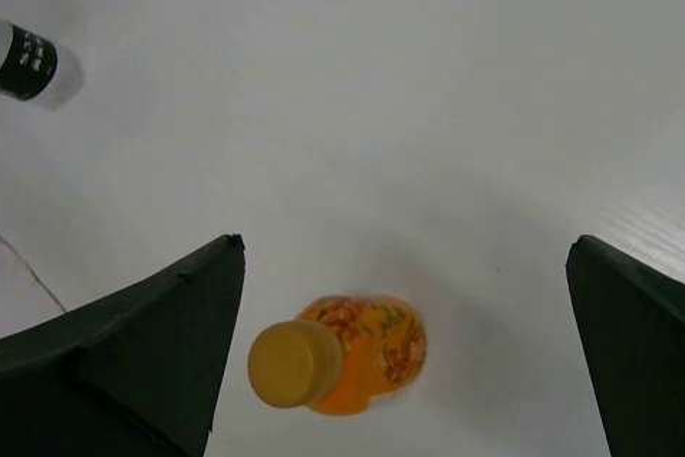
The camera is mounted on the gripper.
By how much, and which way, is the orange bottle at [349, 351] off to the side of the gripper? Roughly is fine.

Roughly 3 cm to the left.

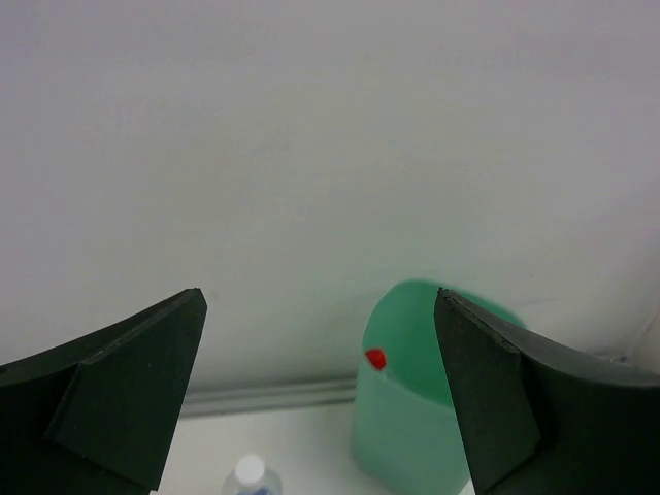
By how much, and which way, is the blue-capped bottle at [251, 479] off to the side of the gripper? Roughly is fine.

Roughly 8 cm to the left.

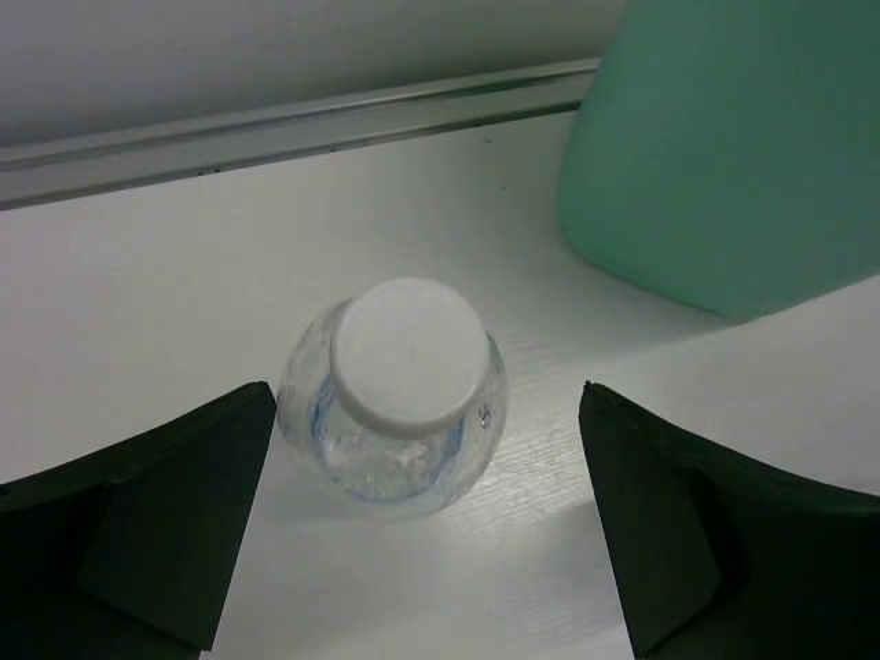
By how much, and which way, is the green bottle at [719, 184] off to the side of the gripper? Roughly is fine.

Roughly 13 cm to the right.

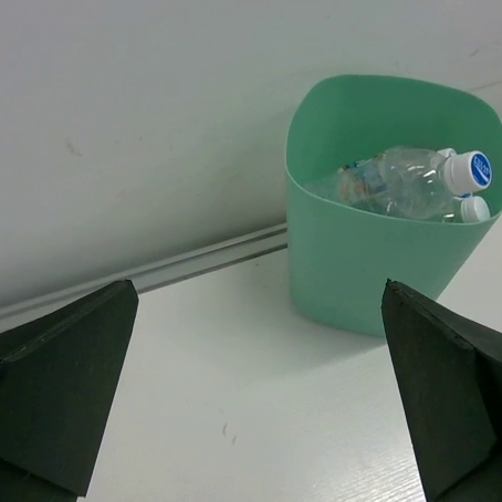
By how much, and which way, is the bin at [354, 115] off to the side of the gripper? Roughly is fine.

Roughly 11 cm to the right.

